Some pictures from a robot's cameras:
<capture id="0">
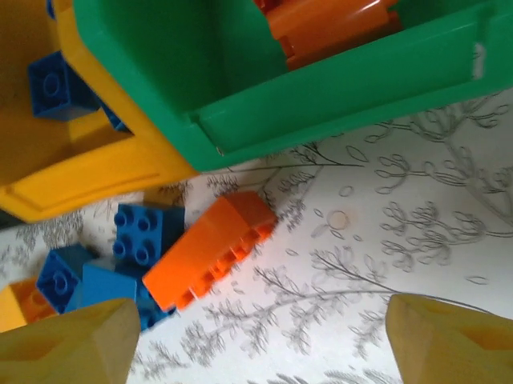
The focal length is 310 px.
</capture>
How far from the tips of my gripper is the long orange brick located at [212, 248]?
Distance from the claw tips to the long orange brick located at [212, 248] is estimated at 5 cm.
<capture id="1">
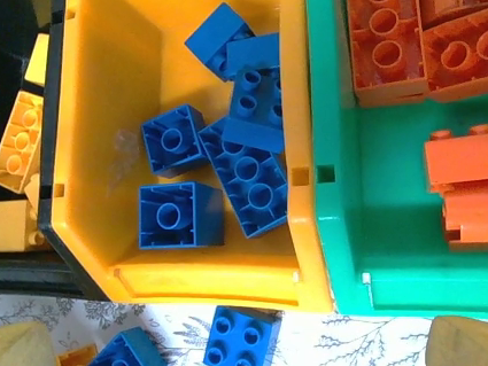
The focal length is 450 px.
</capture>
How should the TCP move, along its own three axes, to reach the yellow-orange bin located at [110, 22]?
To touch the yellow-orange bin located at [110, 22], the robot must shift its gripper 7 cm to the left, 4 cm up and 18 cm forward.
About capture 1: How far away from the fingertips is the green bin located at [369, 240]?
From the fingertips, the distance to the green bin located at [369, 240] comes to 15 cm.
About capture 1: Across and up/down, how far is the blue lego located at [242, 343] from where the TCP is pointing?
The horizontal and vertical correction to target the blue lego located at [242, 343] is 0 cm to the right and 10 cm down.
